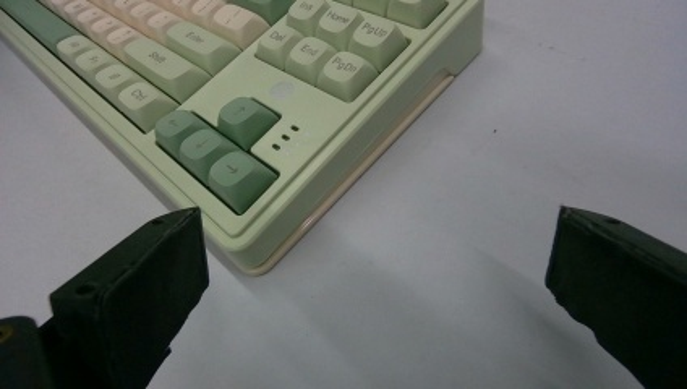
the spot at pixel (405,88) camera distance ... 13.8 cm
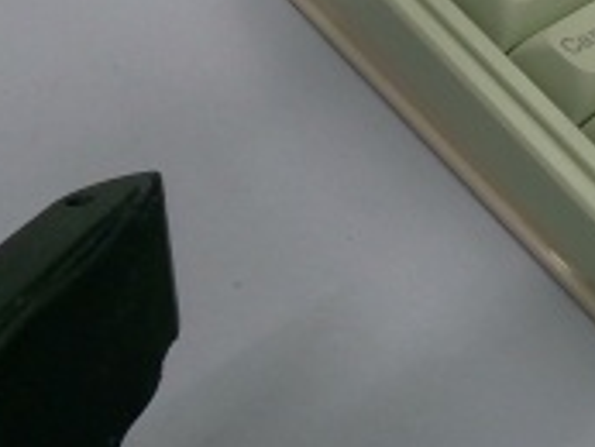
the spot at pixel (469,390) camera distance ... 12.2 cm
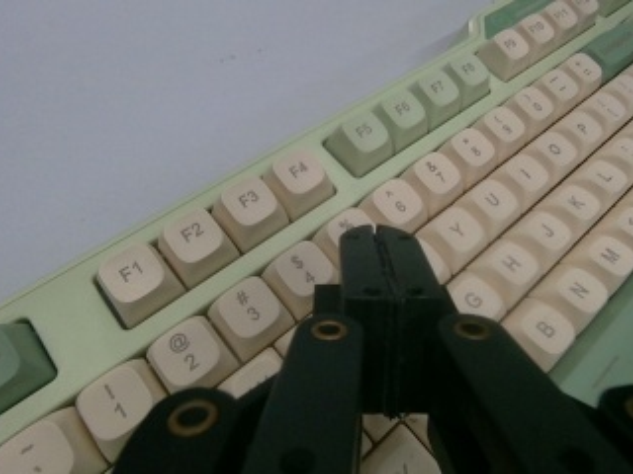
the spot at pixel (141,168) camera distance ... 18.2 cm
